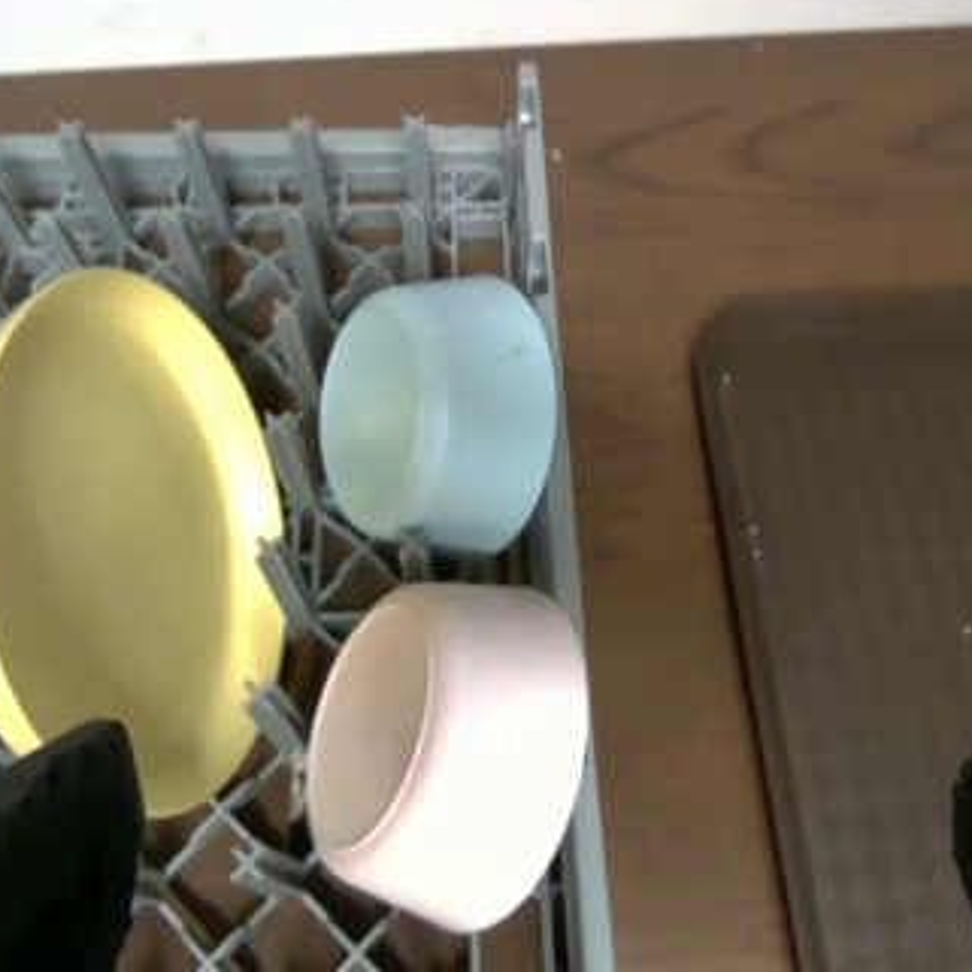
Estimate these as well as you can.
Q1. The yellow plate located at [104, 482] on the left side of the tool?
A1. Yep.

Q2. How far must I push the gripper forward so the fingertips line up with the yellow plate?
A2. Roughly 0.235 metres.

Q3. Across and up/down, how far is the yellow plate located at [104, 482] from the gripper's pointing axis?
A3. Left by 0.160 metres / down by 0.100 metres.

